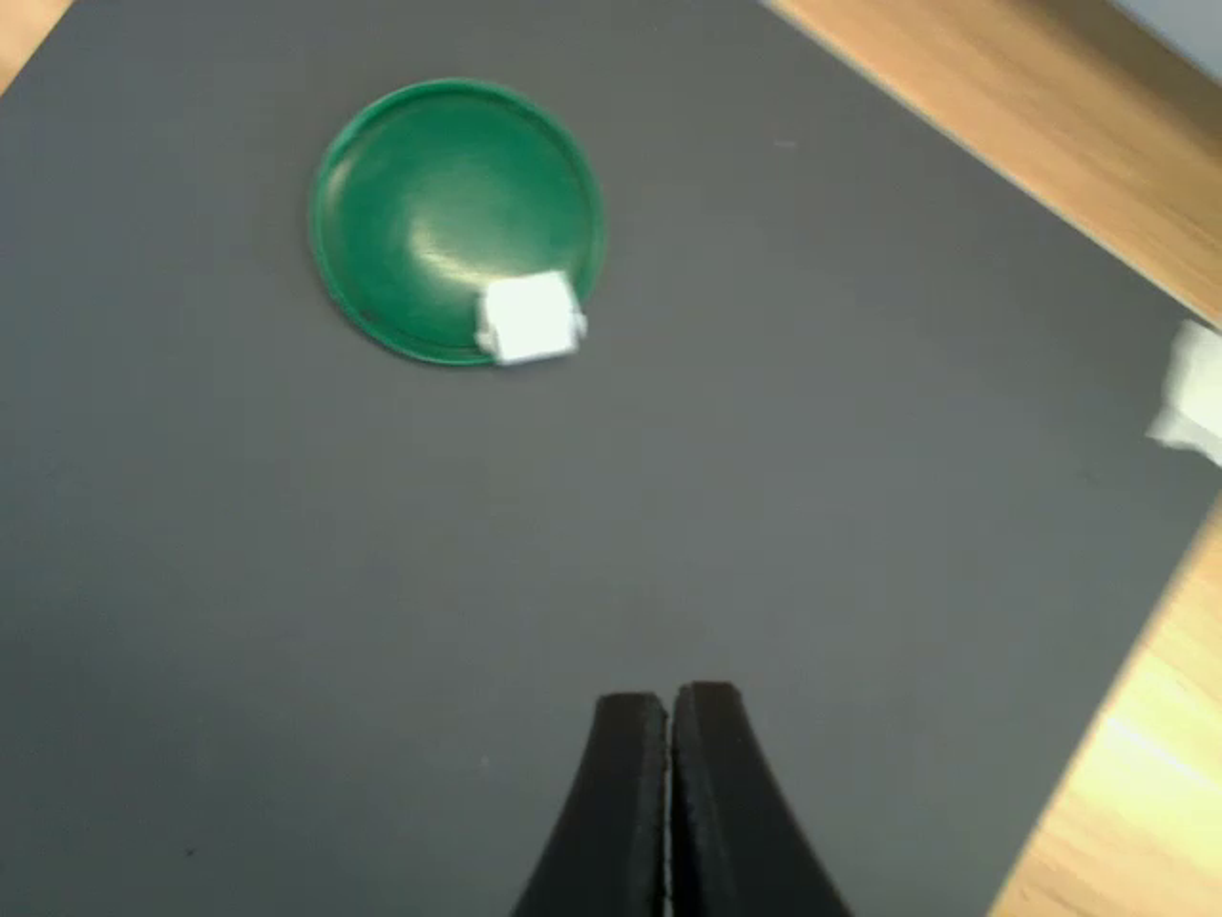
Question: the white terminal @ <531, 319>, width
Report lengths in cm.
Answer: 3.1 cm

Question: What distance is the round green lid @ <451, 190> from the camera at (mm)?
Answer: 347 mm

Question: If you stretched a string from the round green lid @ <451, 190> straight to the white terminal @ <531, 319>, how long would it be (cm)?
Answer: 4.5 cm

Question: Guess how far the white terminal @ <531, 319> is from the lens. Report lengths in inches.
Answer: 13.7 in

